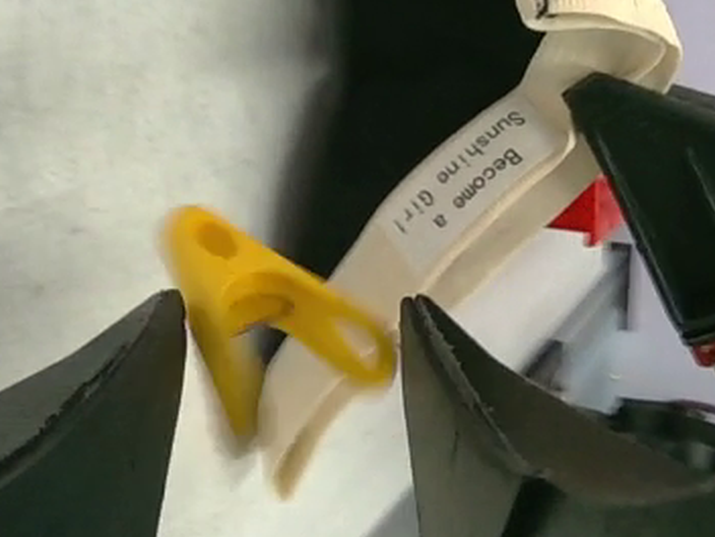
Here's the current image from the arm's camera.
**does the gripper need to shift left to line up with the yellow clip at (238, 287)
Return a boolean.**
true

